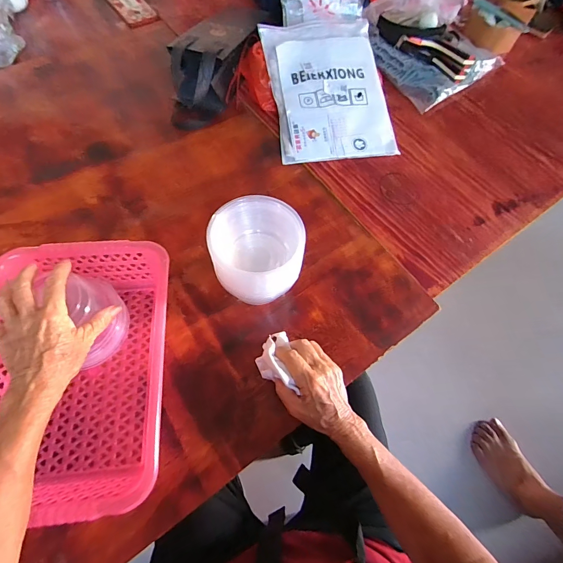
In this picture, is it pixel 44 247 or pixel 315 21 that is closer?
pixel 44 247

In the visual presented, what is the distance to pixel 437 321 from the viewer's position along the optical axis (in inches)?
45.53

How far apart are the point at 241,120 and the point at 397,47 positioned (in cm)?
38.2

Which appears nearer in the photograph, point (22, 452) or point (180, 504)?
point (22, 452)

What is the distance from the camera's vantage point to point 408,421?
1.03 m

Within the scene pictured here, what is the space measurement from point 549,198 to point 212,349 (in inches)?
26.41

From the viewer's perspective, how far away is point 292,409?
40.7cm

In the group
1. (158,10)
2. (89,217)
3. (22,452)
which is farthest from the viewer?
(158,10)

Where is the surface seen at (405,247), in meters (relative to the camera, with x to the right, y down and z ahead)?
(0.208, -0.056, 0.565)

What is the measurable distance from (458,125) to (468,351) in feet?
2.43

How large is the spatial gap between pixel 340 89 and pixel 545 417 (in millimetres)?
1191

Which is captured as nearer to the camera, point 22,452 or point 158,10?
point 22,452

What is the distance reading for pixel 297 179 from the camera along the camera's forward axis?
0.61 meters

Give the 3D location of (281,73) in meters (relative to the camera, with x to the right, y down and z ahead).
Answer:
(0.001, -0.407, 0.658)

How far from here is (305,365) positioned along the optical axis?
0.41 m

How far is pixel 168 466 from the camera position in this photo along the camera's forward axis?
0.41m

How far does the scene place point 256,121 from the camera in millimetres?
667

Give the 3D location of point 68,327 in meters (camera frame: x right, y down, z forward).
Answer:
(-0.228, 0.049, 0.360)

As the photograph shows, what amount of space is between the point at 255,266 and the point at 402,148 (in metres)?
0.41

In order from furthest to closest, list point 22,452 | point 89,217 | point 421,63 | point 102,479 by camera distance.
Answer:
point 421,63 → point 89,217 → point 102,479 → point 22,452

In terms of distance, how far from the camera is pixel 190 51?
1.987 ft

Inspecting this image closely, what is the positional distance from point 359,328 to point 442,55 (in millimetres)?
619

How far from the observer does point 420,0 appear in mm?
878
